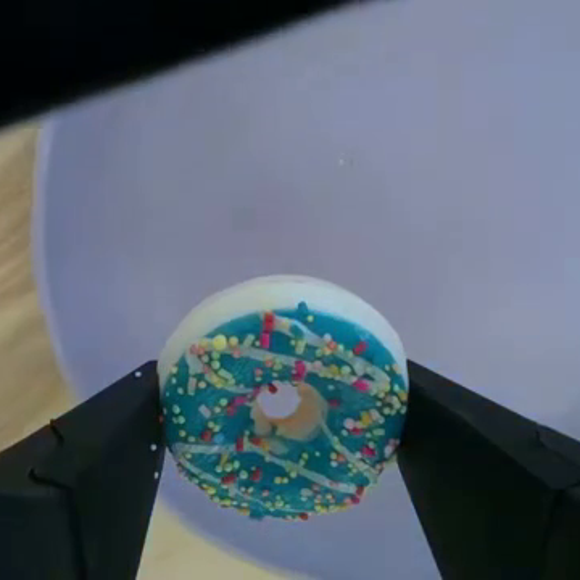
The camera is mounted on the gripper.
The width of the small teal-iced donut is 1.6 inches.
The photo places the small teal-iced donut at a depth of 3.4 inches.
